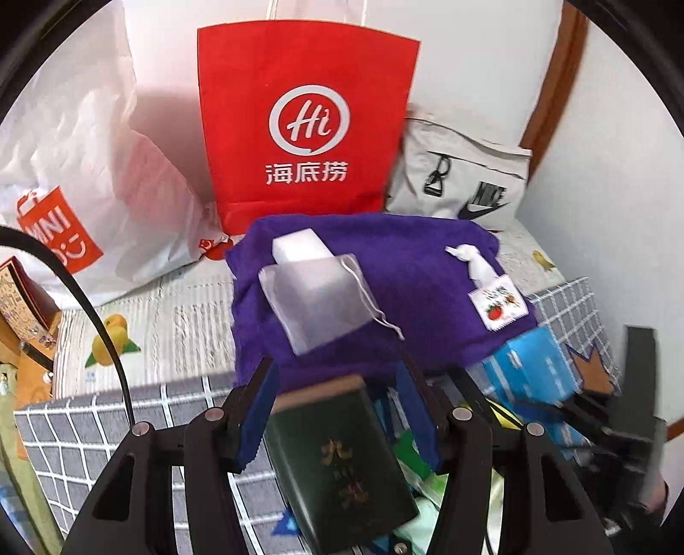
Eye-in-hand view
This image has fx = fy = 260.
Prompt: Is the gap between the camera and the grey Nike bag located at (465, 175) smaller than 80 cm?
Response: yep

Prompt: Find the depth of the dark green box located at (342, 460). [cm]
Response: 14.6 cm

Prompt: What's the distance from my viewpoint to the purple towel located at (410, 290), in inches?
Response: 12.3 in

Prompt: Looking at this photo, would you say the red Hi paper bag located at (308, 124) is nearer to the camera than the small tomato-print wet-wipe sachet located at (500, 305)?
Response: yep

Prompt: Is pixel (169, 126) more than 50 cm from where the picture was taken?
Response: nope

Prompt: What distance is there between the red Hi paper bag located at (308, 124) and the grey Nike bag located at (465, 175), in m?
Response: 0.248 m

